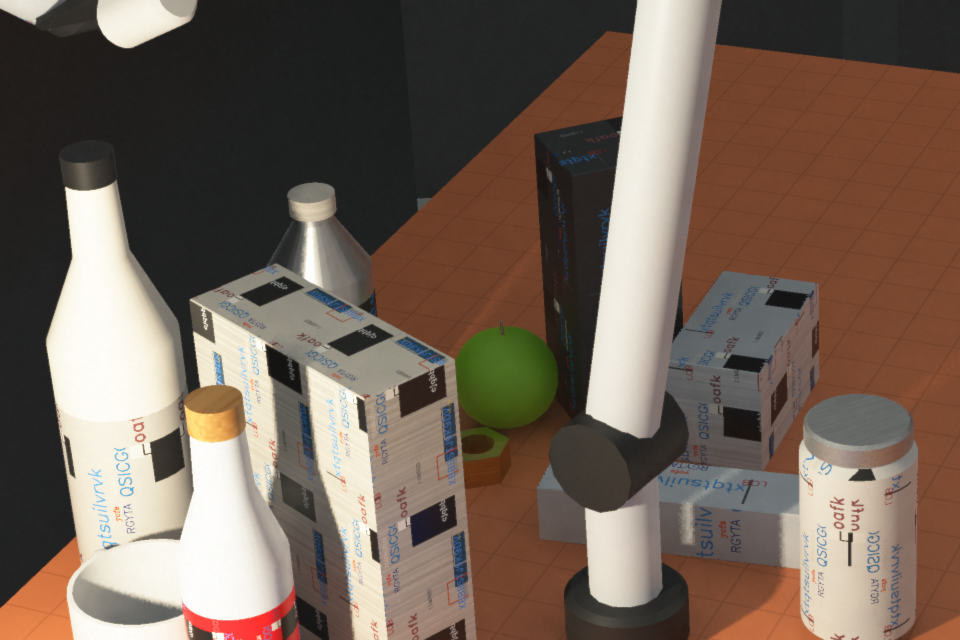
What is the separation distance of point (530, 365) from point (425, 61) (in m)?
2.248

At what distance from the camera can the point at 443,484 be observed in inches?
58.03

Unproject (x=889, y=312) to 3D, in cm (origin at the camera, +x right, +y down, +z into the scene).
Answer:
(28.6, -0.5, 192.7)

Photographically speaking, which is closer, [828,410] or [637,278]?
[637,278]

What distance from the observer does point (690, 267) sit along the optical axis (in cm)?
200.5

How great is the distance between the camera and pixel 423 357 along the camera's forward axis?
4.757 ft

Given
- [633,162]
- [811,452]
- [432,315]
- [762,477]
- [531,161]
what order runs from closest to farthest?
[633,162]
[811,452]
[762,477]
[432,315]
[531,161]

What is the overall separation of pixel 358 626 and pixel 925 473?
1.390 ft

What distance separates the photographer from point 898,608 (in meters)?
1.565

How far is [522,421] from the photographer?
180.0 centimetres

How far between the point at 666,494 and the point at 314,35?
2.691 feet

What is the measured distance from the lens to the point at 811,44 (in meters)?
3.946

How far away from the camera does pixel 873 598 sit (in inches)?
61.21

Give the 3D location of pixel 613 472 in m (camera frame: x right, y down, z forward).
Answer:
(0.073, 0.084, 1.511)

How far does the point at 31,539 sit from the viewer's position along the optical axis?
2.078 meters

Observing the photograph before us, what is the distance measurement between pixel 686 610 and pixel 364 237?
0.983 m

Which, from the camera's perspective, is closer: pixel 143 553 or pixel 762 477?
pixel 143 553
